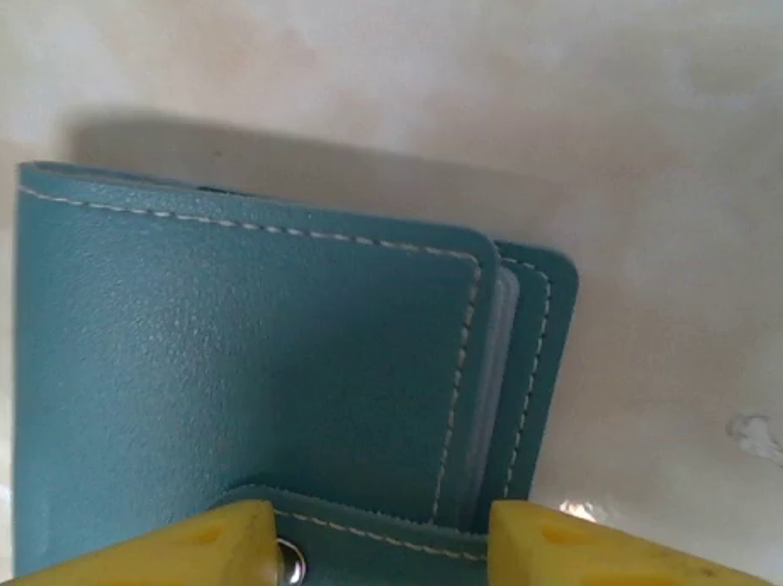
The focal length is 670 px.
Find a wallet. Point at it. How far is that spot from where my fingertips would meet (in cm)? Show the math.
Where the fingertips would meet: at (383, 533), depth ≈ 9.3 cm
Wallet: at (342, 367), depth ≈ 9.1 cm
Forward = object depth − fingertip depth = 9.1 − 9.3 = -0.2 cm
Right of the fingertips ≈ -0.6 cm
Down from the fingertips ≈ -2.3 cm
Straight-line distance = √(forward² + right² + down²) = √((-0.2)² + (-0.6)² + (-2.3)²) = 2.4 cm
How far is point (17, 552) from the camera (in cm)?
10.9
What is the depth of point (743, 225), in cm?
9.4
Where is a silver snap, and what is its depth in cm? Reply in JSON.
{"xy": [289, 566], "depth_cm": 9.5}
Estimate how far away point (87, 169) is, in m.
0.103
